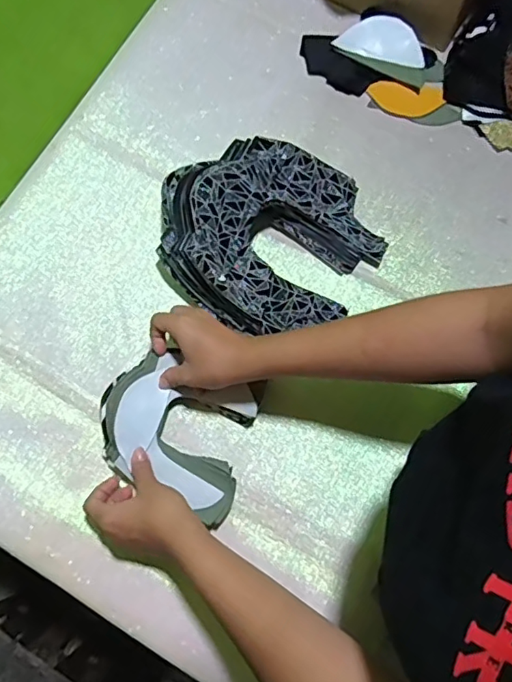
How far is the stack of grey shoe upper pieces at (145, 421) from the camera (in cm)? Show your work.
Opposite edges: (100, 420), (235, 479)
Real size ≈ 14.9 cm
Size in the image = √((235 − 100)² + (479 − 420)²) = 147 px
Focal length ≈ 540 px
Distance from the camera = focal length × real size / size in the image = 540 × 14.9 / 147 = 54.7 cm
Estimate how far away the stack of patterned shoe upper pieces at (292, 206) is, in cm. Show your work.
Opposite edges: (157, 248), (387, 247)
Real size ≈ 24.2 cm
Size in the image = √((387 − 157)² + (248 − 247)²) = 230 px
Distance from the camera = focal length × real size / size in the image = 540 × 24.2 / 230 = 56.8 cm
